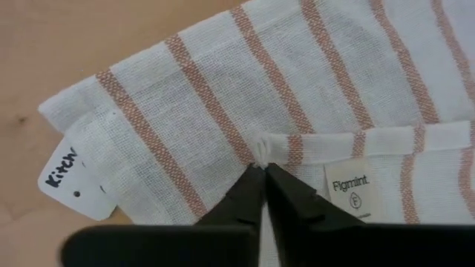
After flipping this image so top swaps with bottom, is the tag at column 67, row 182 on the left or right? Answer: left
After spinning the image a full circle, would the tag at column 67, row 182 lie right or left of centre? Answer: left
